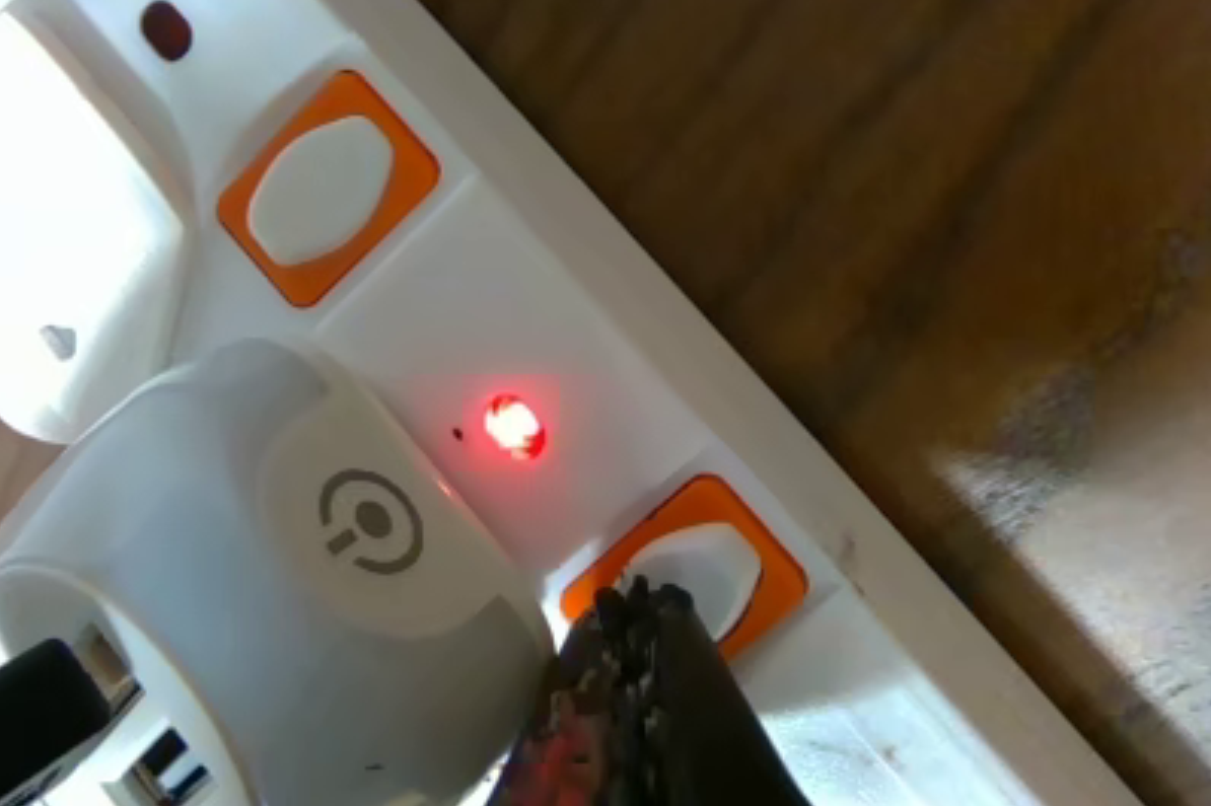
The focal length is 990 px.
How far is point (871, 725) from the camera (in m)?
0.094
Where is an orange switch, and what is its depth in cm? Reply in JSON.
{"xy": [342, 174], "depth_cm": 10.0}
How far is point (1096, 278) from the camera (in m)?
0.093
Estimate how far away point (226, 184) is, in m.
0.102
